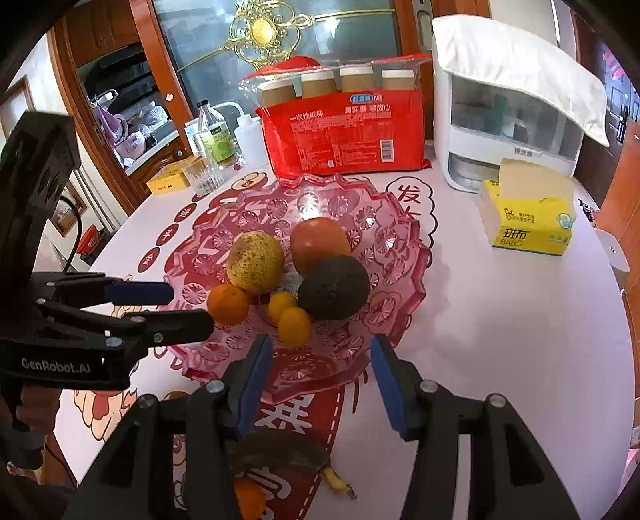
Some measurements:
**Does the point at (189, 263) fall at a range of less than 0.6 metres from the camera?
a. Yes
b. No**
a

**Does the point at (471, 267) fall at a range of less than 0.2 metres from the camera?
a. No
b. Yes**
a

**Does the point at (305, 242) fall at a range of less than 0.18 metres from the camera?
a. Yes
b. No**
b

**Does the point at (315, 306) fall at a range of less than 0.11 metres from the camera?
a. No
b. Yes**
a

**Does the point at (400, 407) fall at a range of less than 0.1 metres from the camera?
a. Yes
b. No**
a

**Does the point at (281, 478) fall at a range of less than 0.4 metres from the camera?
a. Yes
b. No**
a

